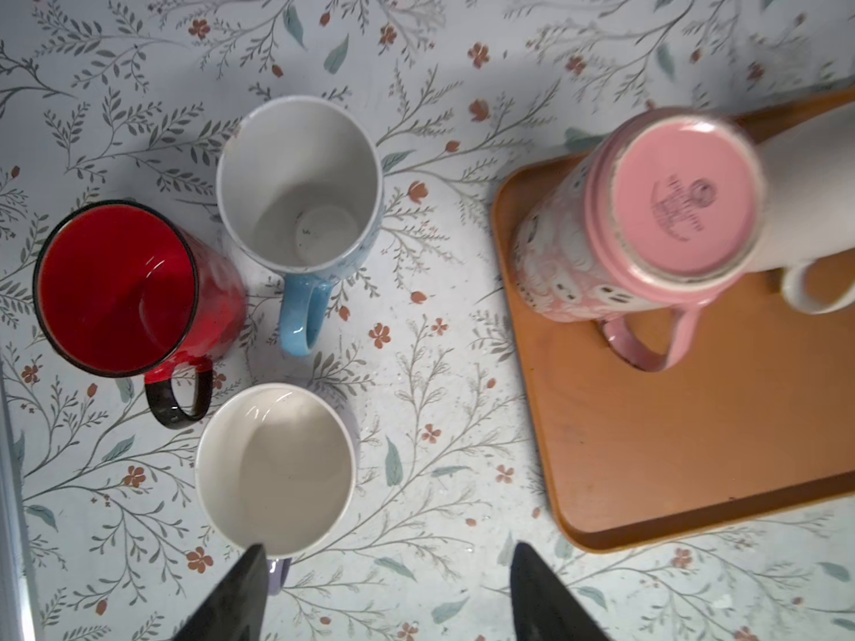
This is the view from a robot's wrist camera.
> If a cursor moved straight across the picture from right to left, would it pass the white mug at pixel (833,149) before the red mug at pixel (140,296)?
yes
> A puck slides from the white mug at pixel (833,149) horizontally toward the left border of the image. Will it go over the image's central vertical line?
yes
